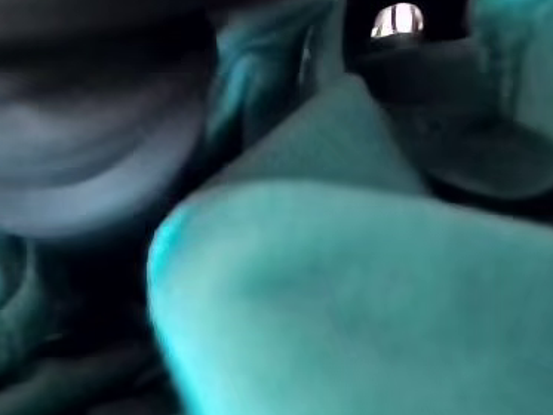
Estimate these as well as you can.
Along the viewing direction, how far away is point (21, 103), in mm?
68
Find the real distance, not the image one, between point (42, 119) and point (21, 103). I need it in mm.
4
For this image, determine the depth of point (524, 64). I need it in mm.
75
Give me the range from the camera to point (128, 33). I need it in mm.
72
